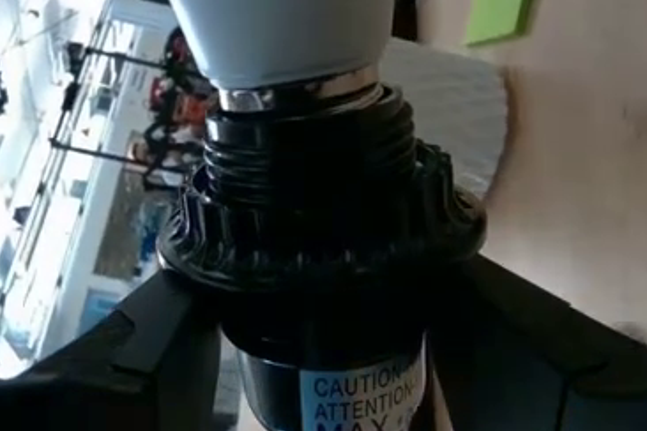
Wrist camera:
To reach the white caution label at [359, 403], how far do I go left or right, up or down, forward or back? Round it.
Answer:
0 cm right, 1 cm down and 3 cm back.
